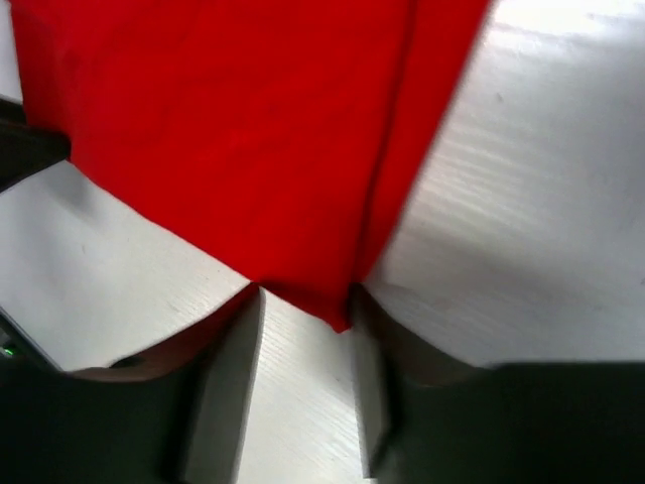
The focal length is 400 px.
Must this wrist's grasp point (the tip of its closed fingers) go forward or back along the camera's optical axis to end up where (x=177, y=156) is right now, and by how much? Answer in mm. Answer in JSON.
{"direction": "forward", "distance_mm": 32}

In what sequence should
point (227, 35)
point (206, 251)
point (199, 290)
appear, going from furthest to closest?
point (199, 290), point (206, 251), point (227, 35)

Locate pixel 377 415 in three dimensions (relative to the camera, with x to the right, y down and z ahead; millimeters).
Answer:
(10, 31, 74)

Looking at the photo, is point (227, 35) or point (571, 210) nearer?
point (571, 210)

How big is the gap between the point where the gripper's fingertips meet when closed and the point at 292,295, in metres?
0.021

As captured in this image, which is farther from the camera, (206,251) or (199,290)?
(199,290)

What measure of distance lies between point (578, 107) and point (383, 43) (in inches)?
2.10

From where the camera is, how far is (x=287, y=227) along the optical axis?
15.7 cm

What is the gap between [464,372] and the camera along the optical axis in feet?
0.223

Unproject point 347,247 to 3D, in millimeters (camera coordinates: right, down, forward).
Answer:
(9, 0, 143)

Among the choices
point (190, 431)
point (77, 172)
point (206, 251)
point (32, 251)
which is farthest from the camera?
point (32, 251)

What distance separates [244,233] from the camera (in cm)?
17.4

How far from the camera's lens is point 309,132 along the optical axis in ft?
0.445

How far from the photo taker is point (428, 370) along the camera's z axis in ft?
0.232

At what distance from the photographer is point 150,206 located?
0.688 feet

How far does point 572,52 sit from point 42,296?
1.484ft

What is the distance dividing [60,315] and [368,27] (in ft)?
1.274

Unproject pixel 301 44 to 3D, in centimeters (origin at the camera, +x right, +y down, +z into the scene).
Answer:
(-0.7, -6.5, 12.5)

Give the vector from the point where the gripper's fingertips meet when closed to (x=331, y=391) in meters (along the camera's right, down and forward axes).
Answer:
(0.010, 0.050, 0.034)

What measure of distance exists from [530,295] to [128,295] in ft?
0.821

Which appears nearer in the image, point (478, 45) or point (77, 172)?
point (478, 45)

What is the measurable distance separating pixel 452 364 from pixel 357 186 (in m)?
0.073

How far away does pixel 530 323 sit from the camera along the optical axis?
119 millimetres

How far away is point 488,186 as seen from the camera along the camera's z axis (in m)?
0.113

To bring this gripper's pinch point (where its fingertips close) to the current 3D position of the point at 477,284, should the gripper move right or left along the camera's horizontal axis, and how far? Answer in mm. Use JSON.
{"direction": "right", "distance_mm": 55}

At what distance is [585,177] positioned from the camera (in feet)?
0.323

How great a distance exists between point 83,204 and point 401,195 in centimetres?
23.1
